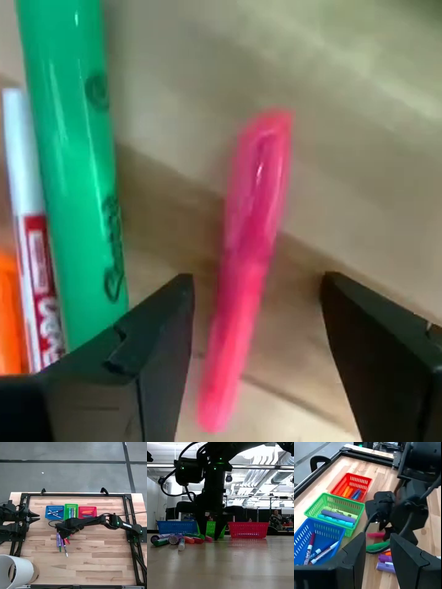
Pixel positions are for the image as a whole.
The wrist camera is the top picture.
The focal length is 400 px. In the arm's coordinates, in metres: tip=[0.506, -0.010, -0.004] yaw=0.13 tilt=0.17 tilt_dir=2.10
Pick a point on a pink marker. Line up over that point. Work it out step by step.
Pink marker: at (241, 257)
Going straight down, the gripper lands at: (262, 288)
Error right in the image ≈ -0.006 m
Error up in the image ≈ 0.012 m
Image right, in the arm's axes = (cos(yaw), sin(yaw)) = (cos(0.13), sin(0.13)) = (0.992, 0.130)
Image up, in the arm's axes = (-sin(yaw), cos(yaw)) = (-0.130, 0.992)
Move = error right · image right + error up · image up = -0.006 · (0.992, 0.130) + 0.012 · (-0.130, 0.992) = (-0.008, 0.011) m
Goal = tip + move = (0.506, -0.010) + (-0.008, 0.011) = (0.498, 0.001) m
Length of the move = √((-0.008)² + 0.011²) = 0.014 m
Lined up before the move (within 0.02 m)? 0.014 < 0.02, so yes
